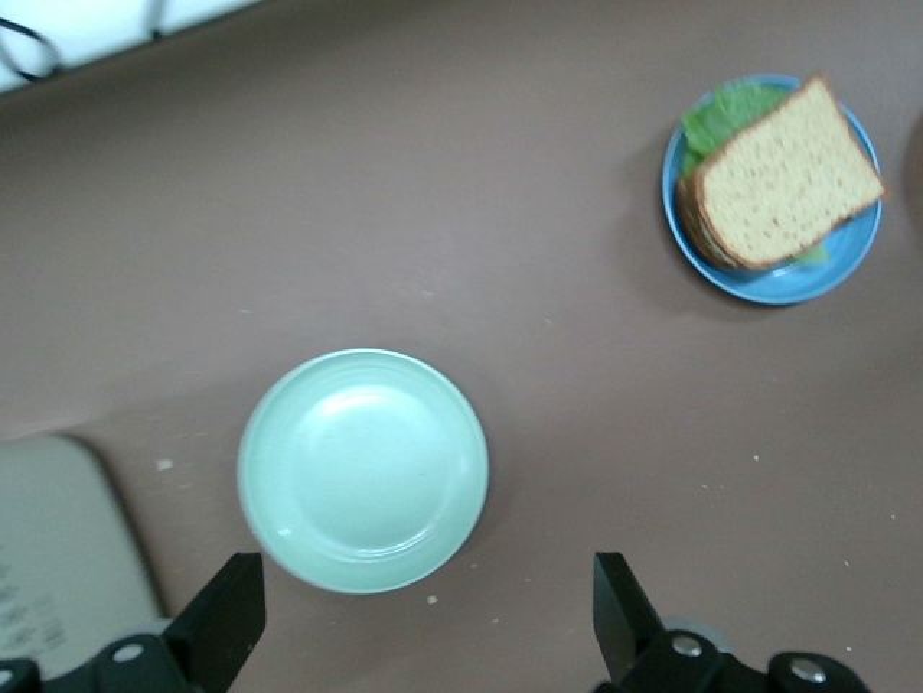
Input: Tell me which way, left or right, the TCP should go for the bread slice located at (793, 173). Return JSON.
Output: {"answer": "right"}
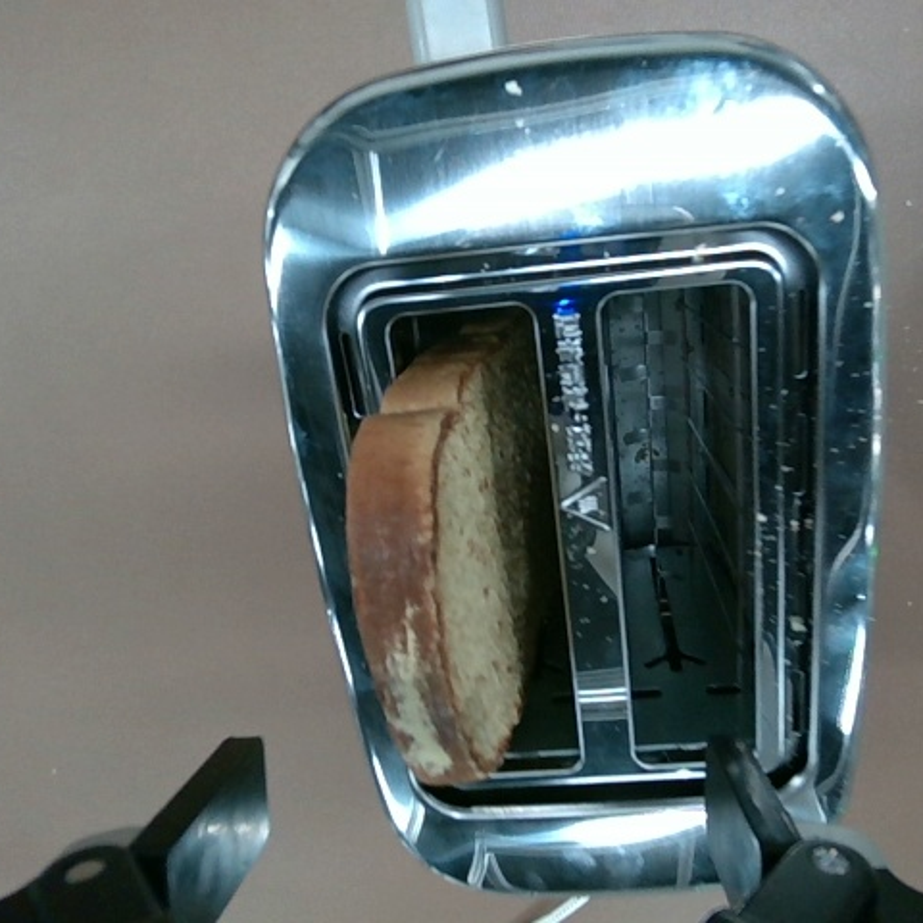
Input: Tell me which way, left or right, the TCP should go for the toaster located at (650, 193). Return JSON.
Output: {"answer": "right"}
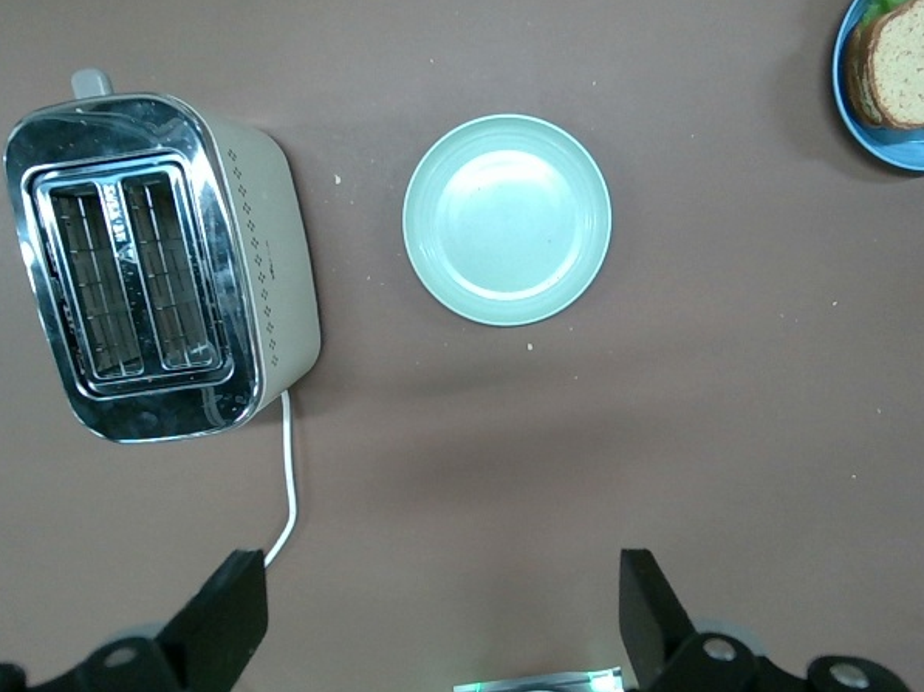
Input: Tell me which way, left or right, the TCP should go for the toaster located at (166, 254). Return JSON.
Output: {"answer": "left"}
